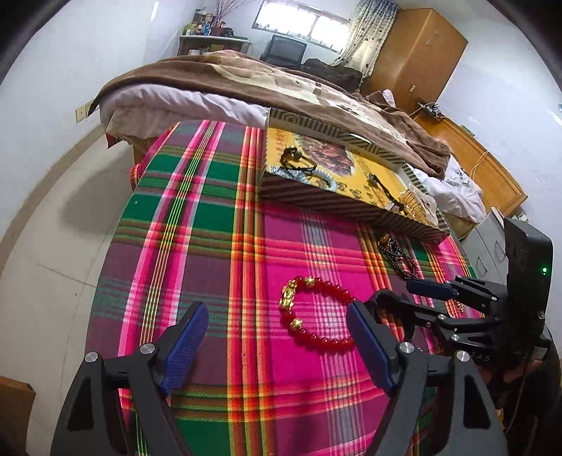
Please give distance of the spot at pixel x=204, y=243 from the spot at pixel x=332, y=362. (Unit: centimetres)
That's roughly 14.4 cm.
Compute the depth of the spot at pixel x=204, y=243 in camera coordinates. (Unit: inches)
The spot at pixel x=204, y=243 sits about 7.0 in away.
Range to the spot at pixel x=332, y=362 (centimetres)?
14.7 cm from the camera.
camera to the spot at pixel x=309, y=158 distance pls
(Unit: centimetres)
Maybe 31.8 cm.
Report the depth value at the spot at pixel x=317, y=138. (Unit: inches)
Roughly 15.3 in.
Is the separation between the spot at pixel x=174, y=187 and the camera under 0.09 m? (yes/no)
No
